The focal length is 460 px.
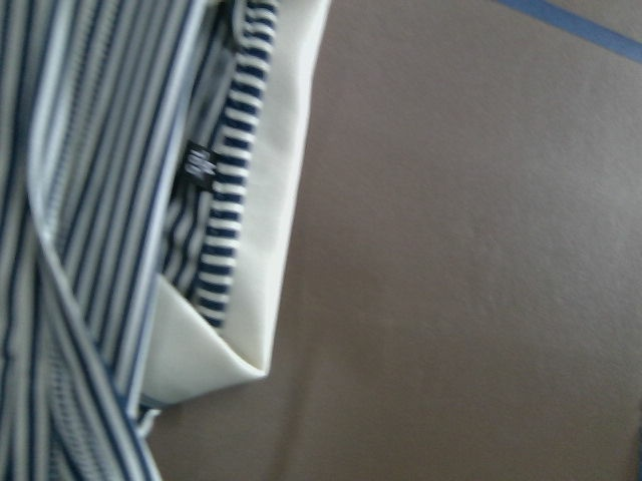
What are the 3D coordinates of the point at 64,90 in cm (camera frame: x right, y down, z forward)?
(-8.6, -5.0, 15.5)

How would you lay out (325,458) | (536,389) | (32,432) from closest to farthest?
(32,432) < (325,458) < (536,389)

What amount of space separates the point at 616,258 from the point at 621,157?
5.2 cm

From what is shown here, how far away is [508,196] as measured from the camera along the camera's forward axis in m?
0.22

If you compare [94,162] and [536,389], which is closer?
[94,162]

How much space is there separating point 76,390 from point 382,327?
0.12 metres

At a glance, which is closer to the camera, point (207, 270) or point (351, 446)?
point (207, 270)

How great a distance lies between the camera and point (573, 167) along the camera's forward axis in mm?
232

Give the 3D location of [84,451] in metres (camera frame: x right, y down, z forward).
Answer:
(-0.078, 0.070, 0.152)

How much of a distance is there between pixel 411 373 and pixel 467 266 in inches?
2.17

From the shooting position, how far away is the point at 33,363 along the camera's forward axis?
0.15m

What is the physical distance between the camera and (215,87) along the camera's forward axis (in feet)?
0.56

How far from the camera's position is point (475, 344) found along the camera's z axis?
8.48 inches

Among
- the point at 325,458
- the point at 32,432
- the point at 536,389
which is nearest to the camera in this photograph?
the point at 32,432

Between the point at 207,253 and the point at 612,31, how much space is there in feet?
0.76

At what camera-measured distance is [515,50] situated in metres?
0.22

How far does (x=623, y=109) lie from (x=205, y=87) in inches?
8.40

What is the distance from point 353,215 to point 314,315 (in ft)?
0.15

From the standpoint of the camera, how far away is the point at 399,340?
204 mm

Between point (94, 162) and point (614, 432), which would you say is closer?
point (94, 162)

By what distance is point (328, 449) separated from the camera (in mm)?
194

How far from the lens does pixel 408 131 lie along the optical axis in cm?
20.5

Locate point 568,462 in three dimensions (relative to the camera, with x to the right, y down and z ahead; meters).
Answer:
(0.123, 0.112, 0.231)
